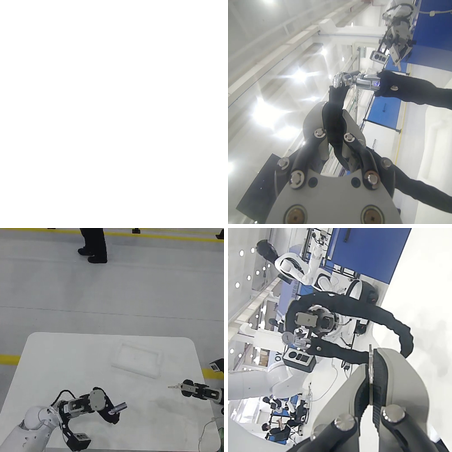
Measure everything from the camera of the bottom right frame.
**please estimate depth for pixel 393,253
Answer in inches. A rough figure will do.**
Approximately 57 in.

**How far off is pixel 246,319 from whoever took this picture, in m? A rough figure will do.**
Approximately 6.37 m.

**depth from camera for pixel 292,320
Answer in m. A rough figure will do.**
Approximately 0.37 m.

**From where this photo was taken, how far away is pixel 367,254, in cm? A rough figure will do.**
Approximately 148 cm.

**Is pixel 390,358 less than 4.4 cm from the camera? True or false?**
False.

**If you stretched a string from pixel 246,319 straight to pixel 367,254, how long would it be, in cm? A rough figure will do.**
Approximately 566 cm.

